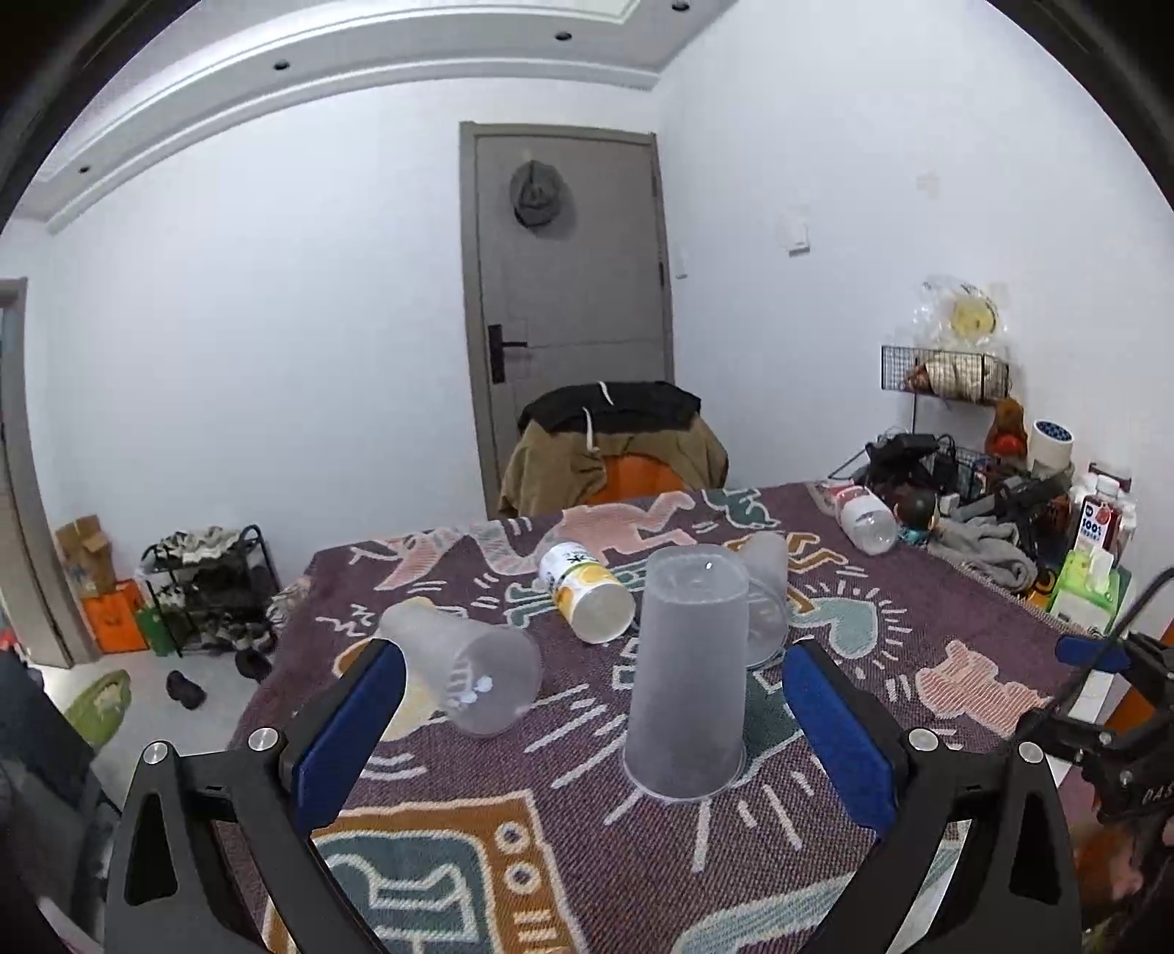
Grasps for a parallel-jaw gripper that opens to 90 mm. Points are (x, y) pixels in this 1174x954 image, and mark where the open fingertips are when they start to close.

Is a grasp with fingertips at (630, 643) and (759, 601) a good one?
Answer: Yes

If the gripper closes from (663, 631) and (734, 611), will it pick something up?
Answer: No

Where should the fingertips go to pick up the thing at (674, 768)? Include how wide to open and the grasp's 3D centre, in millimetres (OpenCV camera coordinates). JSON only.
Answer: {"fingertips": [[624, 621], [767, 627]], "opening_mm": 77, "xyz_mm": [55, 61, 228]}

